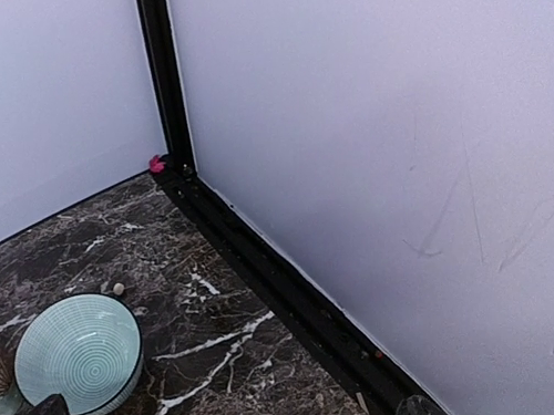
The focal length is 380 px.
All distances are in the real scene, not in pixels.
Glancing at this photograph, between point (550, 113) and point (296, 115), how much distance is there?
0.21 m

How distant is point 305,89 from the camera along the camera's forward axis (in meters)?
0.30

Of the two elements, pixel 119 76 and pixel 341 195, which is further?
pixel 119 76

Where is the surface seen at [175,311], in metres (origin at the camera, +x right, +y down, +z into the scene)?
(-0.096, 0.099, 0.344)

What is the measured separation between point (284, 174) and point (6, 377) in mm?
323

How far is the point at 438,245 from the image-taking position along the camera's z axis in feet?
0.81

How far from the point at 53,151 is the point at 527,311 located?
53.6 centimetres

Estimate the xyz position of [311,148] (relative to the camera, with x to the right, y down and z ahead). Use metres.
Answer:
(0.030, -0.051, 0.326)

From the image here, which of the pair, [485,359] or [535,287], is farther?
[485,359]

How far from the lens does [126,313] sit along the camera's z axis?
0.906 ft

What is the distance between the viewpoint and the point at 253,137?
39.8cm

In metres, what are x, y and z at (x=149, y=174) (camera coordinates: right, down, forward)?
(-0.189, -0.051, 0.541)

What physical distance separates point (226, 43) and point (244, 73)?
0.04m

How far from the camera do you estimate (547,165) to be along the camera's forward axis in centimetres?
16.2

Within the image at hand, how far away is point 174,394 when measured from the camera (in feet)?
0.91

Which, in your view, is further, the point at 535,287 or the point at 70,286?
the point at 70,286

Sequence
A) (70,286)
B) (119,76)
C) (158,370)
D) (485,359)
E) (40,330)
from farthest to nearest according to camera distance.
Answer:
(119,76) > (70,286) > (158,370) > (40,330) > (485,359)

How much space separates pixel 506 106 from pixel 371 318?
0.24 metres

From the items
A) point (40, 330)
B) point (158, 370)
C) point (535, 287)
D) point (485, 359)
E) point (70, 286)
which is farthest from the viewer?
point (70, 286)

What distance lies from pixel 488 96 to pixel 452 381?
8.97 inches

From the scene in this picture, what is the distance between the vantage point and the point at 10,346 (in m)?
0.30

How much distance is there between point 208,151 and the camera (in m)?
0.51

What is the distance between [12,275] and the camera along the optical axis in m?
0.37
